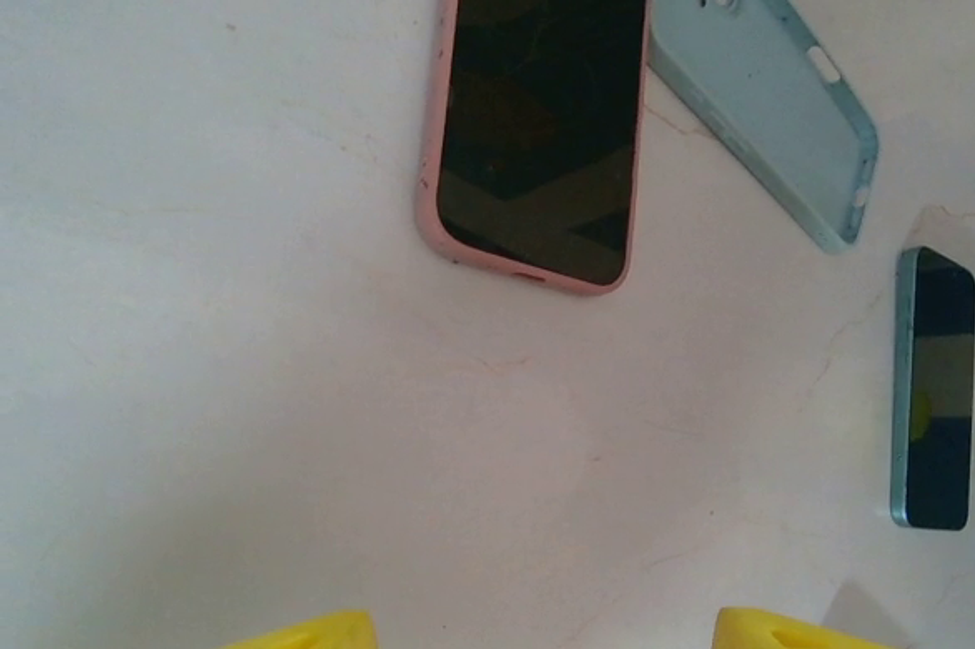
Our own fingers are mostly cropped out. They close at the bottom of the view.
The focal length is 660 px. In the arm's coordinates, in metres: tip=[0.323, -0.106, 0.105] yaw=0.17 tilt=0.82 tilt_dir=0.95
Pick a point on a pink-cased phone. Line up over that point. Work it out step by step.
Pink-cased phone: at (435, 233)
Spot straight below the gripper: (331, 566)
Error right in the picture ≈ 0.024 m
Error up in the picture ≈ 0.087 m
Picture right, in the arm's axes = (cos(yaw), sin(yaw)) = (cos(0.17), sin(0.17)) = (0.986, 0.169)
Picture up, in the arm's axes = (-sin(yaw), cos(yaw)) = (-0.169, 0.986)
Move = error right × picture right + error up × picture up = 0.024 × (0.986, 0.169) + 0.087 × (-0.169, 0.986) = (0.009, 0.090) m
Target = tip + move = (0.323, -0.106) + (0.009, 0.090) = (0.332, -0.016) m
Distance to move = √(0.009² + 0.090²) = 0.090 m
Lined up before moving (within 0.02 m)? 0.090 ≥ 0.02, so no
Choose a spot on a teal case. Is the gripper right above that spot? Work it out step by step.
Teal case: at (744, 62)
Spot straight below the gripper: (331, 566)
Error right in the picture ≈ 0.165 m
Error up in the picture ≈ 0.189 m
Picture right, in the arm's axes = (cos(yaw), sin(yaw)) = (cos(0.17), sin(0.17)) = (0.986, 0.169)
Picture up, in the arm's axes = (-sin(yaw), cos(yaw)) = (-0.169, 0.986)
Move = error right × picture right + error up × picture up = 0.165 × (0.986, 0.169) + 0.189 × (-0.169, 0.986) = (0.131, 0.214) m
Target = tip + move = (0.323, -0.106) + (0.131, 0.214) = (0.454, 0.108) m
Distance to move = √(0.131² + 0.214²) = 0.251 m
Lined up (within 0.02 m)? 0.251 ≥ 0.02, so no
